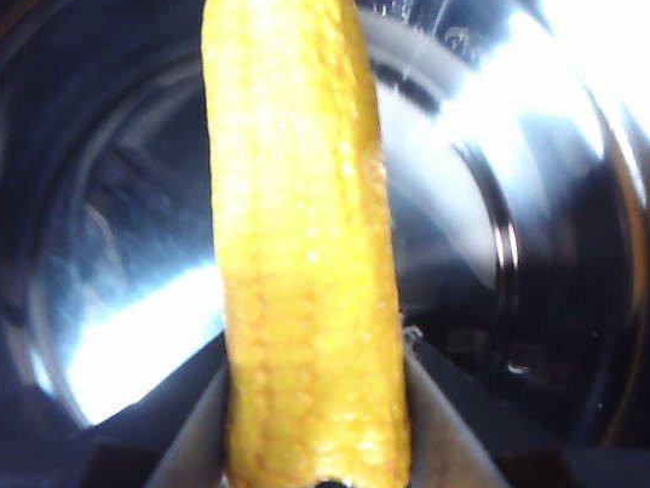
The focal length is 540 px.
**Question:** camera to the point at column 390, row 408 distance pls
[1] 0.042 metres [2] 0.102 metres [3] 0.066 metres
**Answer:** 2

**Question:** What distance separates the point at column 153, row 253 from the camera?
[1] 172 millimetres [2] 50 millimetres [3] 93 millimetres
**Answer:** 1

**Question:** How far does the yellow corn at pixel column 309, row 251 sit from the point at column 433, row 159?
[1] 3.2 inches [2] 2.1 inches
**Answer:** 1

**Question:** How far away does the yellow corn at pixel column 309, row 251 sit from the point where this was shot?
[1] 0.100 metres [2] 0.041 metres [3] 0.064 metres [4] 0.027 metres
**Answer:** 1

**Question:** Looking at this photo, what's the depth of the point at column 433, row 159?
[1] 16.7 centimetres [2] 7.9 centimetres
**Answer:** 1

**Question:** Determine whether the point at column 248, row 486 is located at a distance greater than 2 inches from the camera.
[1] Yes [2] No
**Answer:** 1

